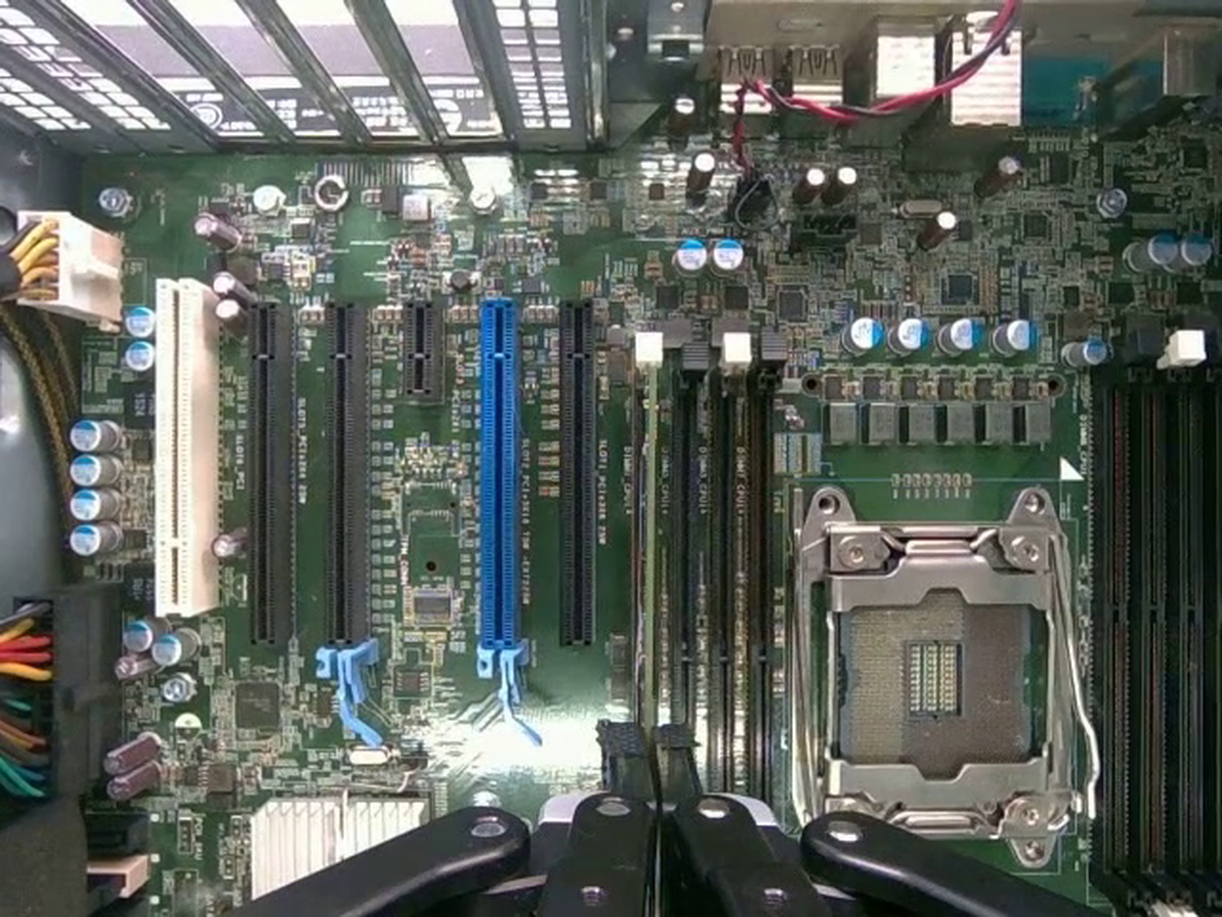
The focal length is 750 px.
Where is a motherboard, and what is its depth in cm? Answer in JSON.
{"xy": [537, 457], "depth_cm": 20.5}
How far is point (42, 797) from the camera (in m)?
0.180
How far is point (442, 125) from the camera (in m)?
0.192
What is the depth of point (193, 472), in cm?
19.4
